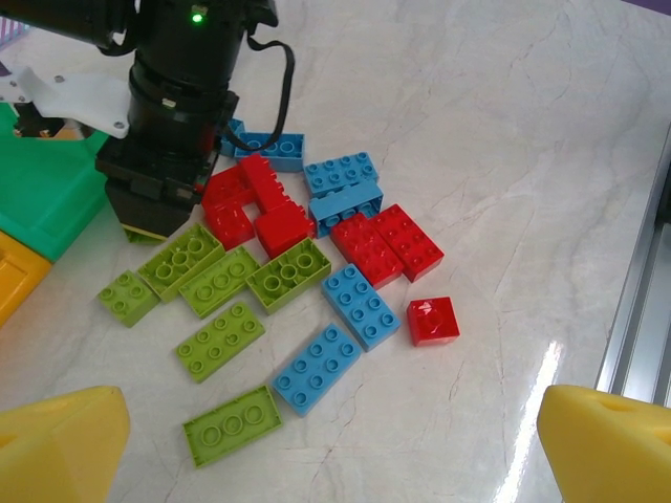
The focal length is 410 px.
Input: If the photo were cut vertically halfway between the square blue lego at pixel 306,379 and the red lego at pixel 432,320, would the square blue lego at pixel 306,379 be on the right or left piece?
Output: left
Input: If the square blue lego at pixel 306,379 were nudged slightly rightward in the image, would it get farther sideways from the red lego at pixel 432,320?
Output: no
